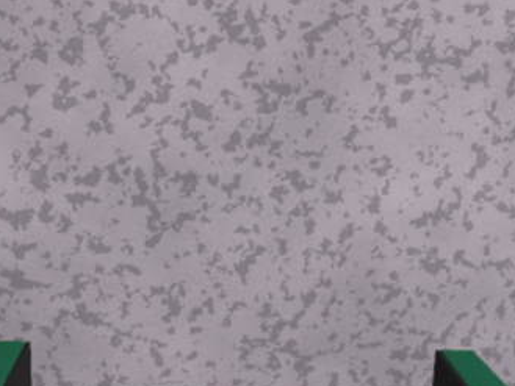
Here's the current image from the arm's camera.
Give the sideways, vertical and forward/back distances from the fingertips to the spot at pixel <337, 171>. Measure in cm. -> Travel 3.5cm to the right, 3.8cm up and 5.4cm forward.
To center the spot at pixel <398, 241> on the gripper's axis, what sideways and vertical motion is required (cm)? -> Roughly 5.6cm to the right and 1.4cm up.
Is the spot at pixel <398, 241> beyond where the jaws end up after a 4cm advance along their pointing direction? Return a boolean. -> true
